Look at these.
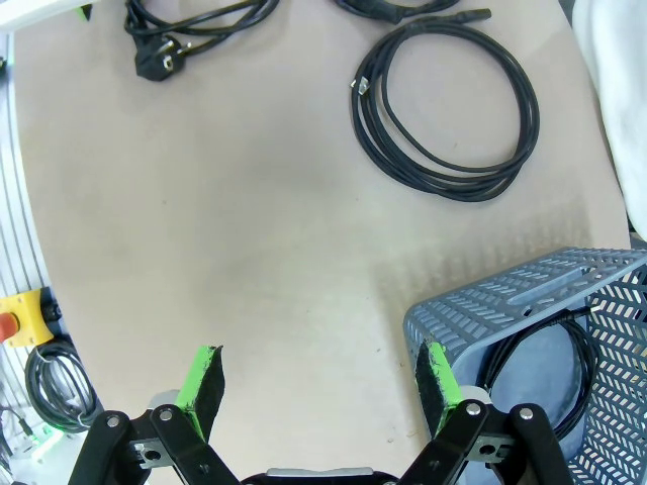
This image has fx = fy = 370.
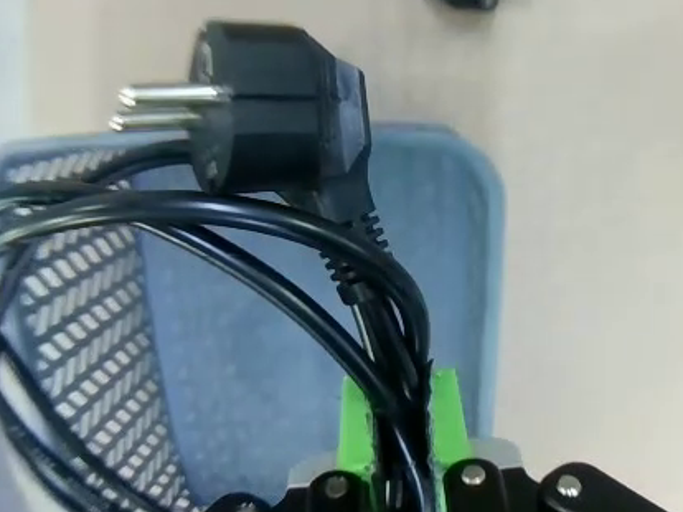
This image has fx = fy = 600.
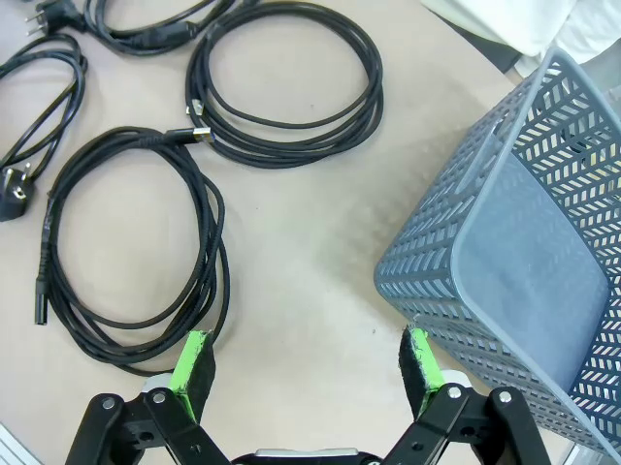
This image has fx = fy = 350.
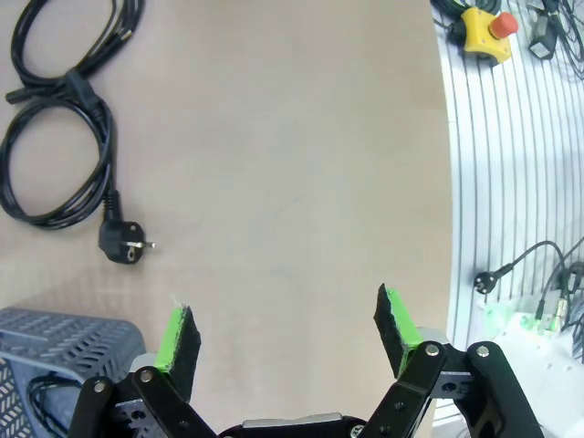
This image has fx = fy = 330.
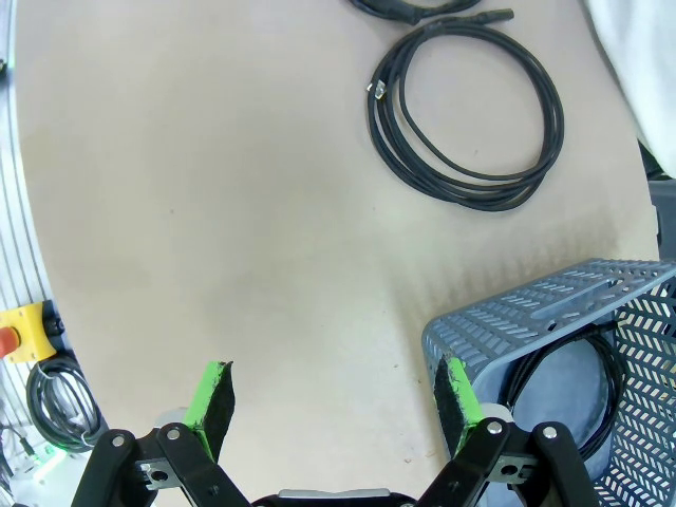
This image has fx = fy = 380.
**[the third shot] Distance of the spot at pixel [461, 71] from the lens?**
31.7 cm.

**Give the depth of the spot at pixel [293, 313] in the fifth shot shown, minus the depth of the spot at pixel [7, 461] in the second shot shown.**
-151.9 cm.

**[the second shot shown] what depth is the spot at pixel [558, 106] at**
29.7 cm.

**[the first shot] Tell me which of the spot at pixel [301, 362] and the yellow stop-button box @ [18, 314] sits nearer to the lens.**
The spot at pixel [301, 362].

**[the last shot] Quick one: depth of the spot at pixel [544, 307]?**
23.2 cm.

